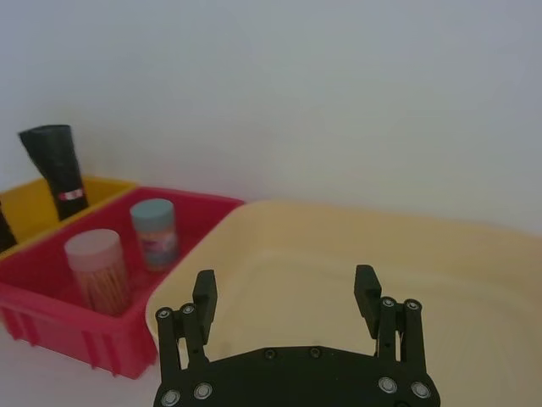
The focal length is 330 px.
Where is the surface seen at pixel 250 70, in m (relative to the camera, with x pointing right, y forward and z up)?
(-0.022, 0.384, 0.153)

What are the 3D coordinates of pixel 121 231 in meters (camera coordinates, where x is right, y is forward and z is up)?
(-0.203, 0.458, -0.039)

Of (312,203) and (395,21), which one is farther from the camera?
(312,203)

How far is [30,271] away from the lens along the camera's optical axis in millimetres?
342

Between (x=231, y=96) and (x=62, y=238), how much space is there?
0.837 feet

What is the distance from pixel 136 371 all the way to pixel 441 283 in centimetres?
32.2

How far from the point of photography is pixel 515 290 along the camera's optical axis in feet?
1.131

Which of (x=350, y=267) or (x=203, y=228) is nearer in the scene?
(x=350, y=267)

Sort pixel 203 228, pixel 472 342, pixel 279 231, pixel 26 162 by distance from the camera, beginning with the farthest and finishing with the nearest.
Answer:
pixel 26 162 → pixel 203 228 → pixel 279 231 → pixel 472 342

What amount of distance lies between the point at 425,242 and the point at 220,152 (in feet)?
0.898

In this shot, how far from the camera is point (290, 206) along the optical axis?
1.357 ft

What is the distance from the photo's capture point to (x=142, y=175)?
0.508m

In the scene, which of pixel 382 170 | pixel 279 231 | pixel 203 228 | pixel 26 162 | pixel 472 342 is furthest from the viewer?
pixel 26 162

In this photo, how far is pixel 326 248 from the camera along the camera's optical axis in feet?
1.368

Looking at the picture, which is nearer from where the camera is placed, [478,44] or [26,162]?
[478,44]

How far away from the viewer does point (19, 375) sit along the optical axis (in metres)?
0.287

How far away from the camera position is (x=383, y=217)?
1.255 ft

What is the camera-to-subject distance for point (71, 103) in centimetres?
49.7

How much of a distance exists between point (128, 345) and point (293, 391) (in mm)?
201

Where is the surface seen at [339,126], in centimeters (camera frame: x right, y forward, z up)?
(7.9, 37.6, 8.7)

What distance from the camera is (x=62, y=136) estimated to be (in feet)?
1.371

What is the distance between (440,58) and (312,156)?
16.3cm

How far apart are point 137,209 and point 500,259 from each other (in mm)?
403
